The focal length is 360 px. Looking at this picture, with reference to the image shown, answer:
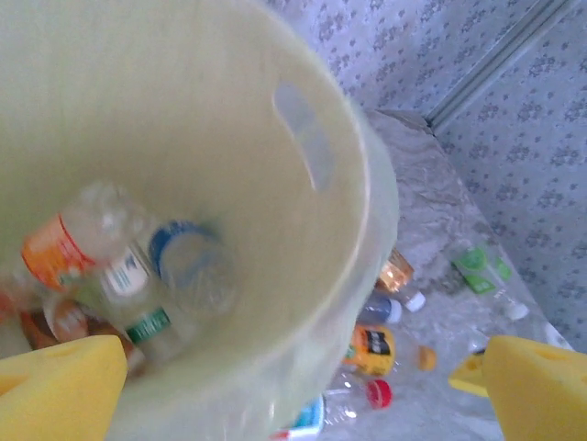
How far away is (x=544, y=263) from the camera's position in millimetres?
745

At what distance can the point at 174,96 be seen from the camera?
0.29 metres

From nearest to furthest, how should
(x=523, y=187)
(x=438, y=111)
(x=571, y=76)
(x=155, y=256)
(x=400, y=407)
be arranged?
(x=155, y=256) → (x=400, y=407) → (x=571, y=76) → (x=523, y=187) → (x=438, y=111)

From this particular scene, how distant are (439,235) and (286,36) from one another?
536 mm

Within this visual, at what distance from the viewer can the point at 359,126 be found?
0.693 feet

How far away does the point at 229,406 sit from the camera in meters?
0.12

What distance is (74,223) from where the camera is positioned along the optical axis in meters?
0.28

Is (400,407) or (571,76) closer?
(400,407)

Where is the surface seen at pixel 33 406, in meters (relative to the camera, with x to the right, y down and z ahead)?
(-0.048, 0.033, 0.064)

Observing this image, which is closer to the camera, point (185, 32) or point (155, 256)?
point (185, 32)

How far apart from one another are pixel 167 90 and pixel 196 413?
0.25m

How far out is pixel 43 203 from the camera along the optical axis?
34.1cm

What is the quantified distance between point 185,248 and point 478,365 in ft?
1.02

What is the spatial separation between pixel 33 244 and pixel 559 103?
857 mm

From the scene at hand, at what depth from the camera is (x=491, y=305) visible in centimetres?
63.5

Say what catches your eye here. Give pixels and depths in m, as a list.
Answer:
- orange label [53,254]: 0.279 m

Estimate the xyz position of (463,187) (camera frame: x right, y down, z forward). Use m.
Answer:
(0.362, -0.072, 0.782)

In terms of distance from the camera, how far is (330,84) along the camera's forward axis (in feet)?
0.74
